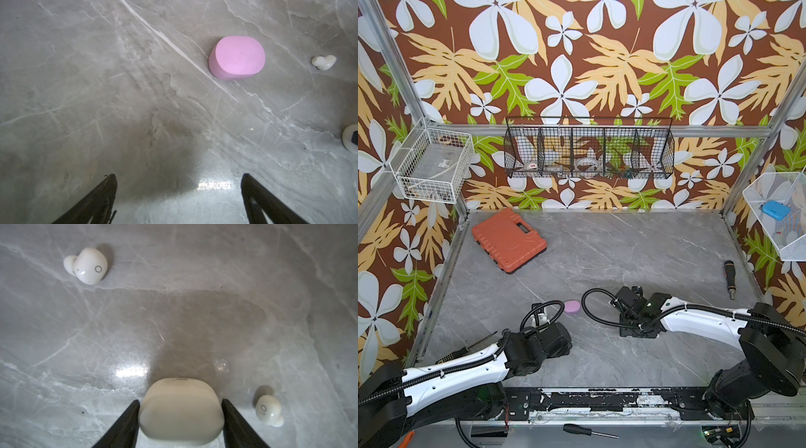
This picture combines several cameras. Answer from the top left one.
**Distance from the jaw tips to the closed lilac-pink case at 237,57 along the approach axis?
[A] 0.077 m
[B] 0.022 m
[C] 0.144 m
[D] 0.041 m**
[A]

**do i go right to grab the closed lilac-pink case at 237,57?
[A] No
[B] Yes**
[B]

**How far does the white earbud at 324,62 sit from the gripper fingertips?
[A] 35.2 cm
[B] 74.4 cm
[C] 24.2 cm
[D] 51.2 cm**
[C]

